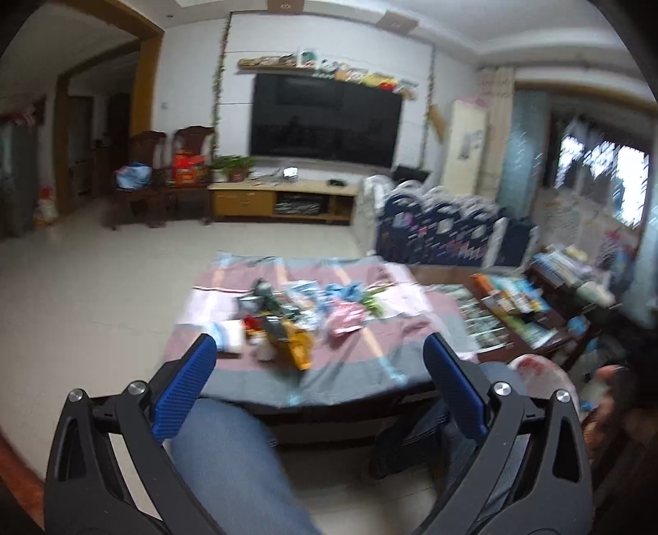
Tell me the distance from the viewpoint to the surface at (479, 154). 227 centimeters
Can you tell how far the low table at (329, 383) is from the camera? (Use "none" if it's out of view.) 44 centimeters
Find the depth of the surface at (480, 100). 200 centimeters
